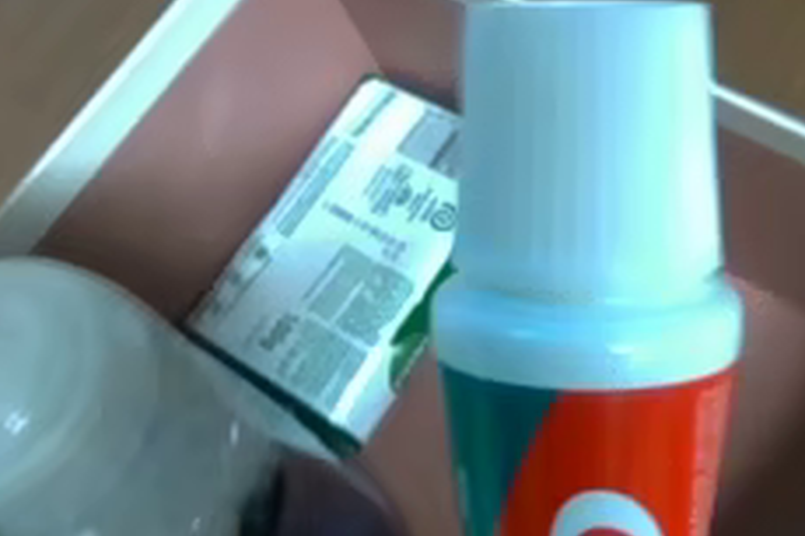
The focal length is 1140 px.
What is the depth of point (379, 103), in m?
0.30
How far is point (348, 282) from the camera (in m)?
0.28
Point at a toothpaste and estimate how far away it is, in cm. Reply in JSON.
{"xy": [586, 313], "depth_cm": 6.7}
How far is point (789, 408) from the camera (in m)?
0.28
